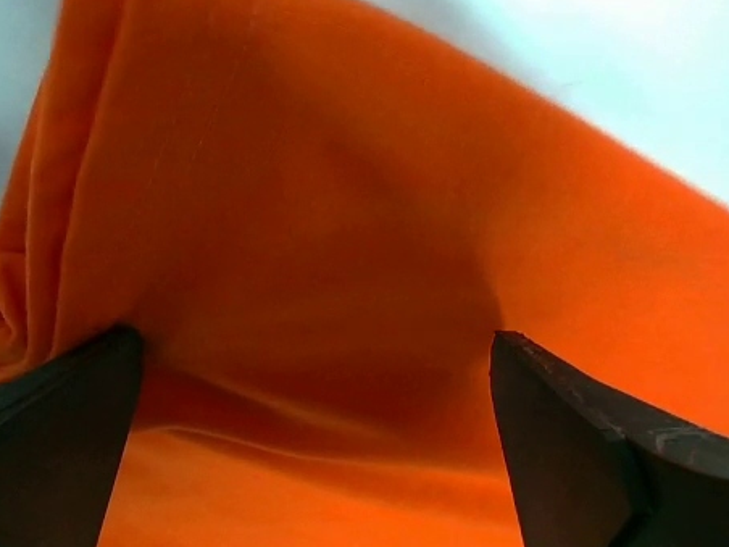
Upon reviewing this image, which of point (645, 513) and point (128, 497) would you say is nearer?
point (645, 513)

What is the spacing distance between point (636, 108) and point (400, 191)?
49mm

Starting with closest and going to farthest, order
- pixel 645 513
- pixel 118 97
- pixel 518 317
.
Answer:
1. pixel 645 513
2. pixel 118 97
3. pixel 518 317

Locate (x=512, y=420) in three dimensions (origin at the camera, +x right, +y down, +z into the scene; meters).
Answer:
(0.030, 0.030, 0.133)

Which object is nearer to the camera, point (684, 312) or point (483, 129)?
point (483, 129)

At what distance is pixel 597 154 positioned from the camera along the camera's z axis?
131 mm

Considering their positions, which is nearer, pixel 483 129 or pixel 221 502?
pixel 483 129

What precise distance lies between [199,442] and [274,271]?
0.191ft

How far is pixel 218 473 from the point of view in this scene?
170mm

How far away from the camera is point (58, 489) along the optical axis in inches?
4.19

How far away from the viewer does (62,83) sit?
0.109m

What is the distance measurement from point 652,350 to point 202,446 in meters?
0.118

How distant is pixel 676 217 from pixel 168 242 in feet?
0.359

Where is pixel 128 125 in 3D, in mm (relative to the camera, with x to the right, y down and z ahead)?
(-43, -27, 114)

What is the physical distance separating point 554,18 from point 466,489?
130 mm

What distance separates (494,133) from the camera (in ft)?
0.411

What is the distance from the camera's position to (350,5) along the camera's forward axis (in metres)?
0.109

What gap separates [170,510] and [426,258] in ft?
0.345

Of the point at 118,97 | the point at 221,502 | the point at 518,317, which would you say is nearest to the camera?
the point at 118,97

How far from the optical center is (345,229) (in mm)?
131

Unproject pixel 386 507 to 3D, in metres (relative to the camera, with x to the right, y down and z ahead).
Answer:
(0.006, 0.069, 0.188)

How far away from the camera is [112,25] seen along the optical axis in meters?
0.107

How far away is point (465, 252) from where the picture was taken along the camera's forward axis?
139 millimetres
